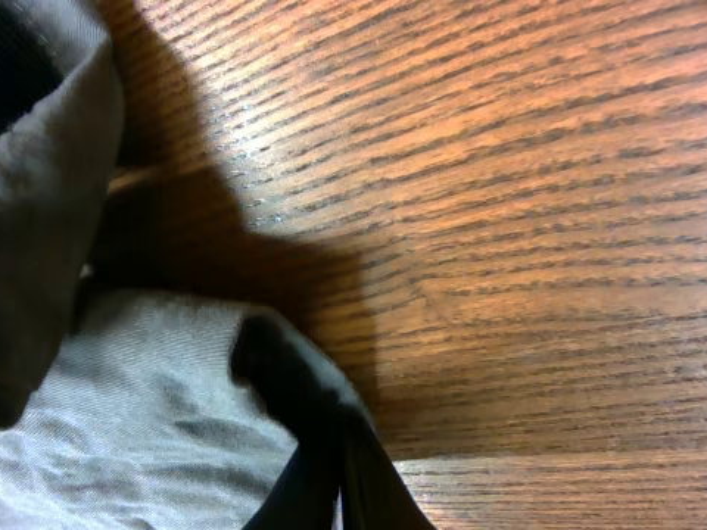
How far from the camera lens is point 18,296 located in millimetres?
71

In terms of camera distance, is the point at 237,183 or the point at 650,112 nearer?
the point at 650,112

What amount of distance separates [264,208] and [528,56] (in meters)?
0.047

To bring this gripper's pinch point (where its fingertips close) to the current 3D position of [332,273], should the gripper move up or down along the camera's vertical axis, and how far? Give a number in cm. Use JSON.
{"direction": "up", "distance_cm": 3.3}

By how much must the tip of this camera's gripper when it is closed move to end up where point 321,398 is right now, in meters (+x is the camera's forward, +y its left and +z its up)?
(-0.007, 0.003, 0.010)

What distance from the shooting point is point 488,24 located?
65 millimetres

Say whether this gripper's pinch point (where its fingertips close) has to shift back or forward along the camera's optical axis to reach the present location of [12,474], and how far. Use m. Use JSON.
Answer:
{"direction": "forward", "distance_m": 0.021}

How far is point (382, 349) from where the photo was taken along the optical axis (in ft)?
0.286

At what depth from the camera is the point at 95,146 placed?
0.074m

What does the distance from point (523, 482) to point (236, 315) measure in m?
0.061

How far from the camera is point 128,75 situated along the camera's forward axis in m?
0.082

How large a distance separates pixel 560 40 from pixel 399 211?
0.032 meters

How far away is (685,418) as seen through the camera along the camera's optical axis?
3.00 inches

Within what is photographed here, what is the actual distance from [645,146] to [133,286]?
0.091 m

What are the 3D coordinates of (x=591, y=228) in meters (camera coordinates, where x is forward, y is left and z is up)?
(0.070, -0.035, 0.005)

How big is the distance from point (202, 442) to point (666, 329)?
0.274ft

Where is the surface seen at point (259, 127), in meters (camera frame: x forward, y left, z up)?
(0.079, 0.016, 0.023)

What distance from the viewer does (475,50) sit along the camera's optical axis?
67mm

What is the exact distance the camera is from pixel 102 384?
0.088m

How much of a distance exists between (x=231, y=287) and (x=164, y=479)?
0.047 meters

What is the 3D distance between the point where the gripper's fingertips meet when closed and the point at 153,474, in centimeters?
4.3

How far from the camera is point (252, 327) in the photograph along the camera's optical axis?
8.1 cm

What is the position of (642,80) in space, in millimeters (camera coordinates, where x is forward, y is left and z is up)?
(62, -37, 24)

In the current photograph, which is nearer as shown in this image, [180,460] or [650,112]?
[650,112]
